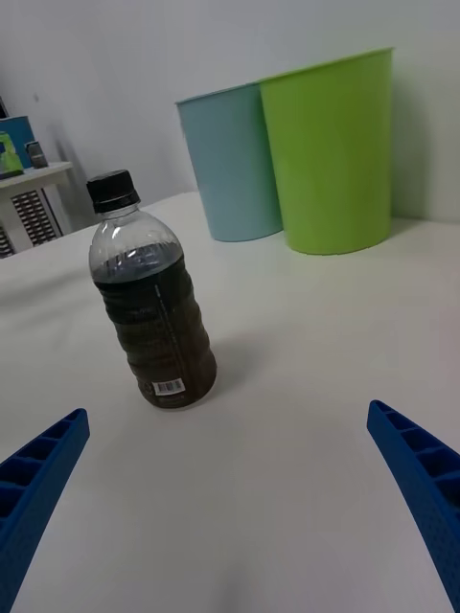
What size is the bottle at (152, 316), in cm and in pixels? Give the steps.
Actual size ~ 18.2 cm
Endpoints: (110, 173), (180, 407)
Apparent size = sqrt((180 - 110)**2 + (407 - 173)**2) = 244 px
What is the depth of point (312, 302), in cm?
40.9
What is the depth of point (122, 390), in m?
0.344
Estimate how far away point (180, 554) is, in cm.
20.6
